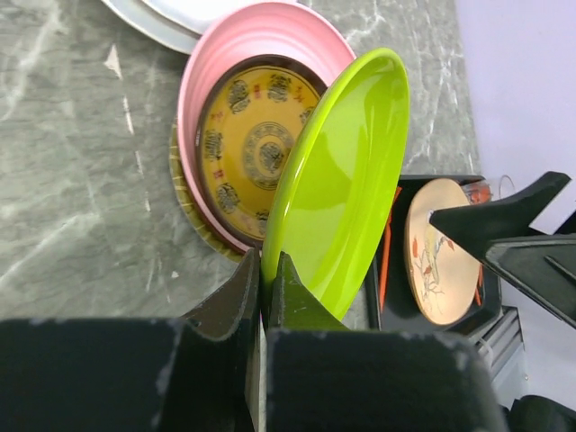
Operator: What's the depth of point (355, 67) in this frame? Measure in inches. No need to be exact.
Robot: About 5 inches.
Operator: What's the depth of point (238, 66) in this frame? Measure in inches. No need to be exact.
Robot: About 10 inches.
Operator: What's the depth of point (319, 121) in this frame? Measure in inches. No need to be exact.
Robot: About 5 inches.
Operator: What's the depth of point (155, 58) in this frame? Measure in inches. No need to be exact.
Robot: About 11 inches.
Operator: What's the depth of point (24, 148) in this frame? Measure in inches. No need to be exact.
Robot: About 9 inches.
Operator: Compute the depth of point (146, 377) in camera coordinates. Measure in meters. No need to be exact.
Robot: About 0.03 meters.
